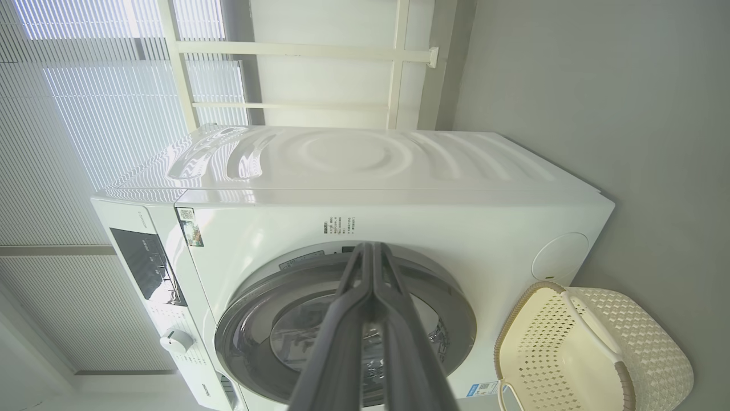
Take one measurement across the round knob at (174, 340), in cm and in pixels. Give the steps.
Physical size ≈ 5.2 cm
Endpoints: (164, 333), (187, 349)
Size in the image = √((187 − 164)² + (349 − 333)²) = 28 px
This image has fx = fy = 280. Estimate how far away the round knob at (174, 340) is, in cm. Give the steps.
Depth = focal length × physical size / size in the image = 280 × 5.2 / 28 = 52.0 cm
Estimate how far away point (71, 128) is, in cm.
126.0
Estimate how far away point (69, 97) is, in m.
1.19
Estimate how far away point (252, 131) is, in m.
0.71
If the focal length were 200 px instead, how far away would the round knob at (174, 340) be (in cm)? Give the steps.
Depth = focal length × physical size / size in the image = 200 × 5.2 / 28 = 37.1 cm
